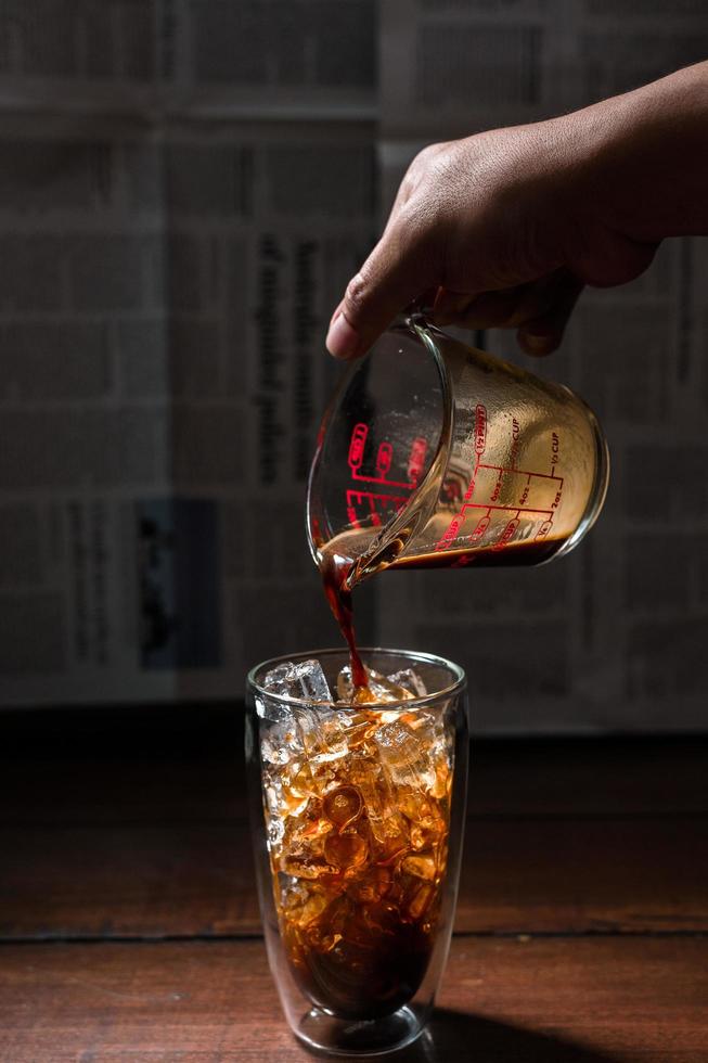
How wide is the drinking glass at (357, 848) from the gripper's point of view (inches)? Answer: 2.8 in.
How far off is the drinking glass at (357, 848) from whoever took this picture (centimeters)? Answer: 59.1 cm.
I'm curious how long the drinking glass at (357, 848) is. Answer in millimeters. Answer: 140 mm.
